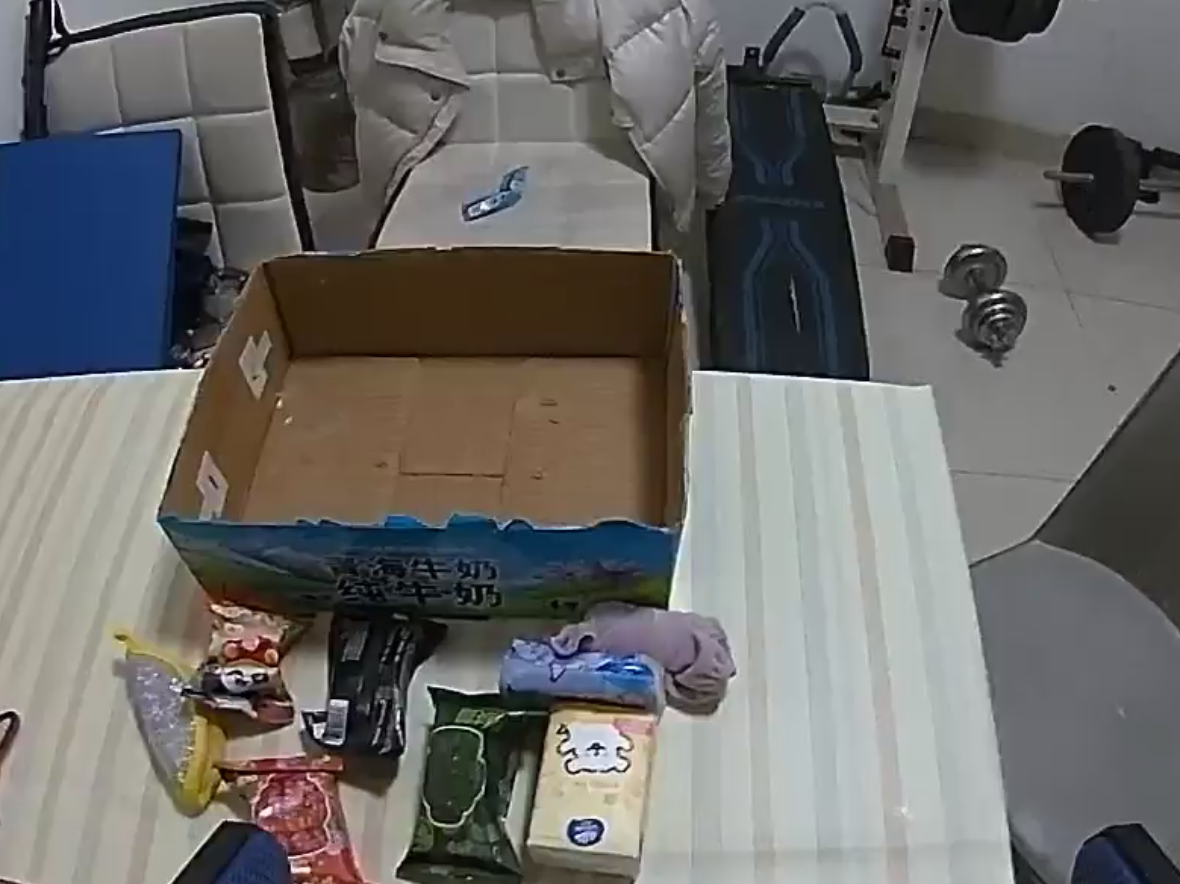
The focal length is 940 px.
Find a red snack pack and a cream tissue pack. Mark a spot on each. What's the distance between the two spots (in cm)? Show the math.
Red snack pack: at (306, 831), depth ≈ 49.0 cm
Cream tissue pack: at (594, 793), depth ≈ 50.3 cm
Offset in the image plane ≈ 16.8 cm
Depth offset = 50.3 − 49.0 = 1.3 cm
Distance = √(offset in the image plane² + depth offset²) = √(16.8² + 1.3²) = 16.9 cm
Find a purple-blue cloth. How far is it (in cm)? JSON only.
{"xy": [629, 672], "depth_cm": 53.3}
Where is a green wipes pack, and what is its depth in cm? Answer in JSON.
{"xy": [470, 786], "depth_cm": 49.4}
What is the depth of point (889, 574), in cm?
64.7
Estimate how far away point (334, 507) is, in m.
0.640
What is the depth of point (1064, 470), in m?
1.633
